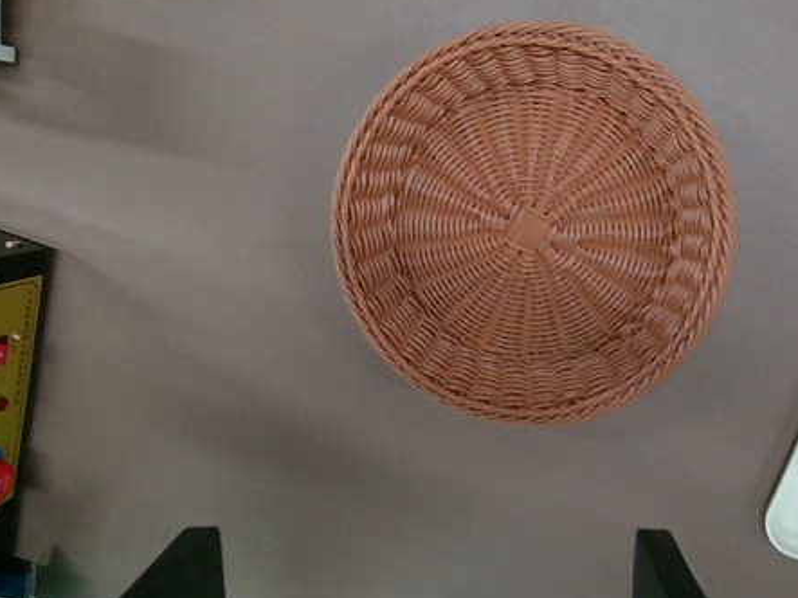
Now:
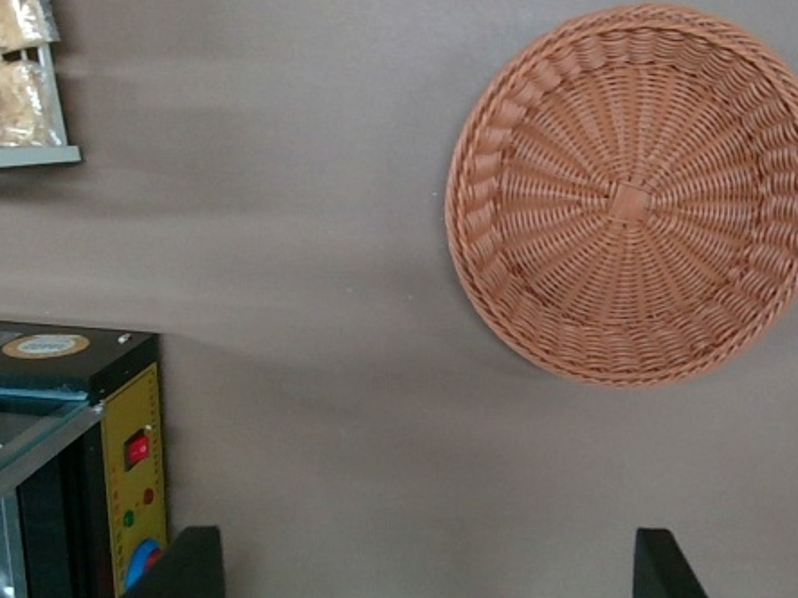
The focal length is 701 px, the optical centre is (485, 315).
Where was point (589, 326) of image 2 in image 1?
[467, 348]
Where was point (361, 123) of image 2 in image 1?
[285, 88]
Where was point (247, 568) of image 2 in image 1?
[93, 503]
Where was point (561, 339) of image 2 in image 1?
[430, 353]
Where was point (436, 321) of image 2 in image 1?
[320, 304]
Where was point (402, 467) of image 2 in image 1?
[259, 442]
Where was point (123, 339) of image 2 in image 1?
[11, 244]
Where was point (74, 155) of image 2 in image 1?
[9, 56]
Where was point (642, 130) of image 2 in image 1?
[558, 158]
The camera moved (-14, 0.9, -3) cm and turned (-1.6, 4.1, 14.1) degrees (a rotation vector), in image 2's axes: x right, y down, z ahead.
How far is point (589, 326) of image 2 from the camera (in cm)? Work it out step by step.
In image 1: (467, 348)
Lens distortion: small
Without the rotation = (467, 348) rotated by (1.6, -4.1, -14.1) degrees = (423, 338)
Shift in x = 423 - 589 = -166 px
Pixels from centre = 423 - 485 = -62 px
Depth = (focal length · move right - pixels from centre · move ahead) / shift = (701 · (-14) - (-62) · (-3)) / (-166) = (-9814 - 186) / (-166) = -10000 / (-166) = 60.2 cm
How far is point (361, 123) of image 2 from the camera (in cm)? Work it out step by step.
In image 1: (285, 88)
Lens distortion: small
Without the rotation = (285, 88) rotated by (1.6, -4.1, -14.1) degrees = (174, 124)
Shift in x = 174 - 361 = -187 px
Pixels from centre = 174 - 485 = -311 px
Depth = (focal length · move right - pixels from centre · move ahead) / shift = (701 · (-14) - (-311) · (-3)) / (-187) = (-9814 - 933) / (-187) = -10747 / (-187) = 57.5 cm
